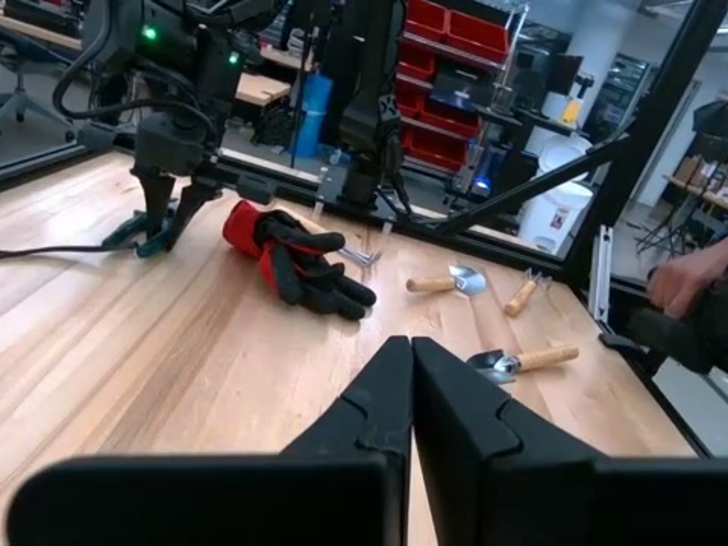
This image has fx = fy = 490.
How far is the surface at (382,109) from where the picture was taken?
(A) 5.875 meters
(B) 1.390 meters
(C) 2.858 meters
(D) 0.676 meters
(D)
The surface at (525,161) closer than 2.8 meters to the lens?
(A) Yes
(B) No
(B)
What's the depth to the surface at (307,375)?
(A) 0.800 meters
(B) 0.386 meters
(B)
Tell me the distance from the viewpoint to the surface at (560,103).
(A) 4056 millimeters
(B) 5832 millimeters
(A)
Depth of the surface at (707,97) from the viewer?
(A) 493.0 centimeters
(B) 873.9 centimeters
(A)
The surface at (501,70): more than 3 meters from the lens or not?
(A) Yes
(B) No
(A)
